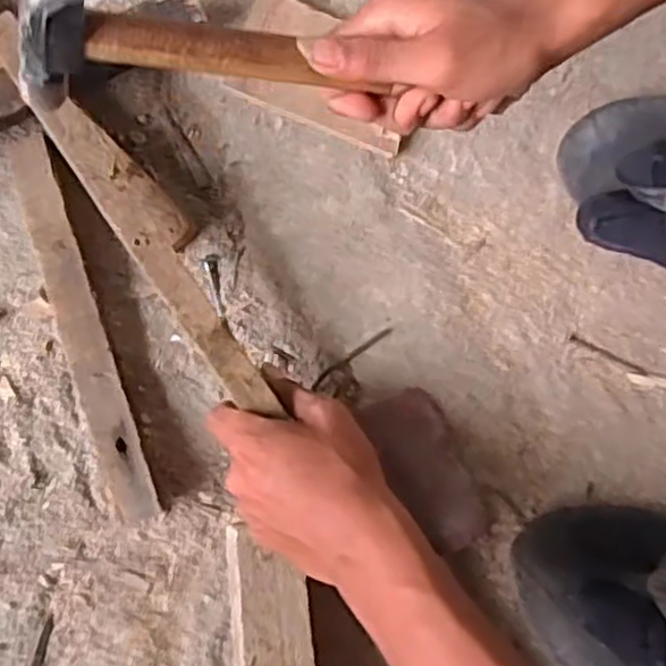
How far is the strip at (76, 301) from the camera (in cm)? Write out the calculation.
Opposite edges: (19, 138), (142, 524)
Actual span ≈ 26.8 cm
Apparent span = √((142 - 19)² + (524 - 138)²) = 405 px
Focal length ≈ 790 px
Depth = focal length × actual span / apparent span = 790 × 26.8 / 405 = 52.3 cm
